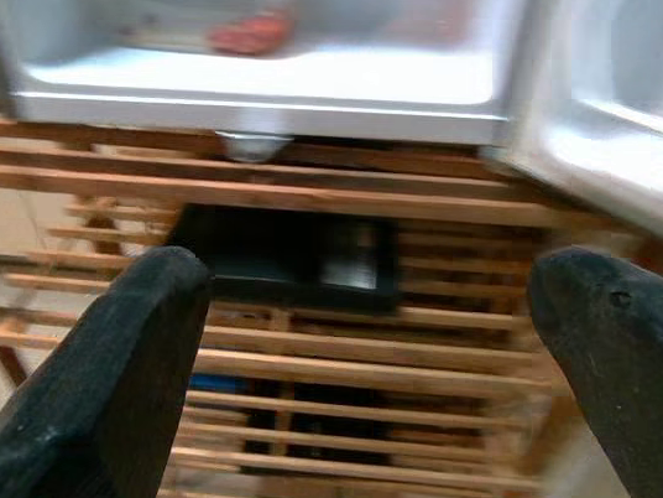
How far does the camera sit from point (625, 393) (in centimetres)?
7.5

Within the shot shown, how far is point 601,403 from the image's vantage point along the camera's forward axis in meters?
0.081

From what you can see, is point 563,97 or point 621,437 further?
point 563,97

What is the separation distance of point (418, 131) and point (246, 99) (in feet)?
0.441

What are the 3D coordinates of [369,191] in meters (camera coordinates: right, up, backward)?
(0.027, 0.041, -0.357)

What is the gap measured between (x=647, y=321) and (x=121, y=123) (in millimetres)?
409

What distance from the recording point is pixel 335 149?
15.80 inches

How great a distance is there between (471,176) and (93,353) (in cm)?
37.1

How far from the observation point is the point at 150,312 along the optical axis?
71 millimetres

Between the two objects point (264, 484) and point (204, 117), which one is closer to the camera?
point (204, 117)

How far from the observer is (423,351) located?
1.524ft

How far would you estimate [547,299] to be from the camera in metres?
0.095

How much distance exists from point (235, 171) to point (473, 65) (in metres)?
0.226

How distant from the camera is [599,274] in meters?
0.081

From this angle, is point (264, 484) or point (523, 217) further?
point (264, 484)

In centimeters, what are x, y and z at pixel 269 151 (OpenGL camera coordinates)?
(-4.7, 7.3, -37.6)

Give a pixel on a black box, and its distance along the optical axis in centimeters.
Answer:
(285, 266), 49.9 centimeters

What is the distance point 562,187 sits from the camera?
1.063 feet
